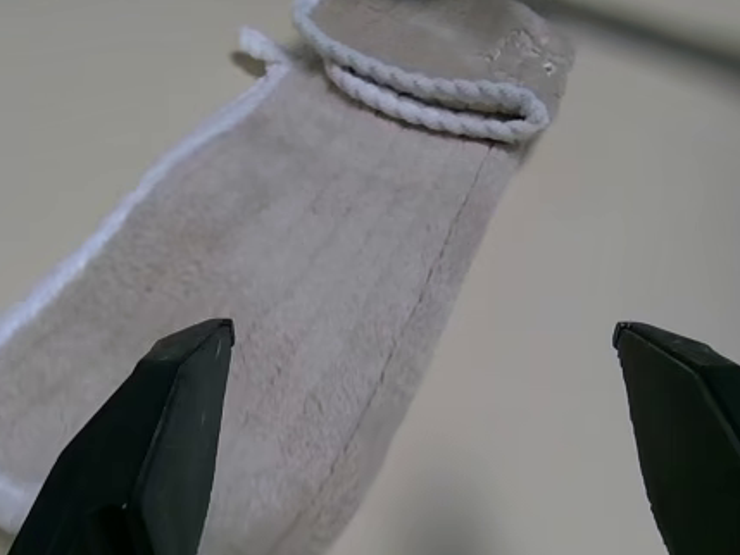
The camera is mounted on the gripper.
Estimate the true distance between point 482,223 and point 575,230.
=> 1.7 in
Between point 278,417 and point 661,88, what's the distance?
=> 12.5 in
Determine whether point 278,417 or point 575,230 is closer to the camera.
=> Point 278,417
Camera distance of point 621,145?
=> 13.5 in
Tell me the distance between the camera and point 661,88.
=> 15.6 in
Please tell me the depth of point 482,223 as seen from the camera.
=> 11.0 in
Please tell me the depth of point 216,262 as seen from the camera.
=> 9.0 in
